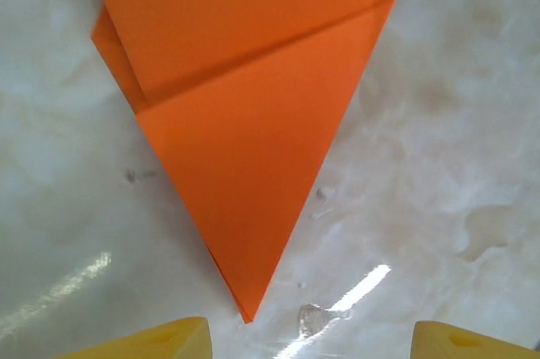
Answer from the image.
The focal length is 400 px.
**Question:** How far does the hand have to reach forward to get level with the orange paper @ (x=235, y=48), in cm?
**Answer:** Ignoring sideways offset, the orange paper @ (x=235, y=48) is ahead of the fingertips along the gripper's pointing direction by 8 cm.

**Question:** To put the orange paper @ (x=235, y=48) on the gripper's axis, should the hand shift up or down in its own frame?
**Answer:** In the tool frame, pointing straight at the orange paper @ (x=235, y=48) requires the gripper to move up.

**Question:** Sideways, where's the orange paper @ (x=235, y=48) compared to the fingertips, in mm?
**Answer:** To be in line with the orange paper @ (x=235, y=48), the fingertips should slide 27 mm to the left.

